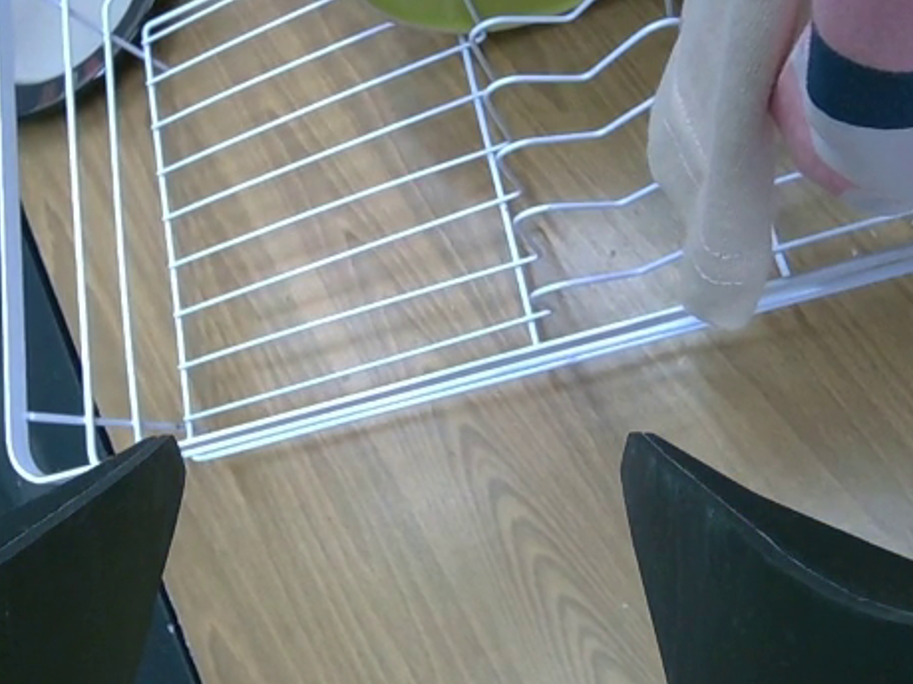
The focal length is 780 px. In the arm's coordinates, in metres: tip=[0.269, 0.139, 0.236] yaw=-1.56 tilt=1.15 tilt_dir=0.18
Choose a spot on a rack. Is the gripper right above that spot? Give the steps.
Rack: pixel (380, 217)
Going straight down, the gripper lands at: (581, 505)
Gap right in the image: about -0.097 m
Gap up in the image: about 0.152 m
Image right, in the arm's axes = (cos(yaw), sin(yaw)) = (cos(-1.56), sin(-1.56)) = (0.011, -1.000)
Image up, in the arm's axes = (-sin(yaw), cos(yaw)) = (1.000, 0.011)
Move = gap right * image right + gap up * image up = -0.097 * (0.011, -1.000) + 0.152 * (1.000, 0.011) = (0.151, 0.099) m
Target = tip + move = (0.269, 0.139) + (0.151, 0.099) = (0.420, 0.238) m
Length of the move = sqrt(0.151^2 + 0.099^2) = 0.181 m
Lined up (within 0.02 m)? 0.181 >= 0.02, so no
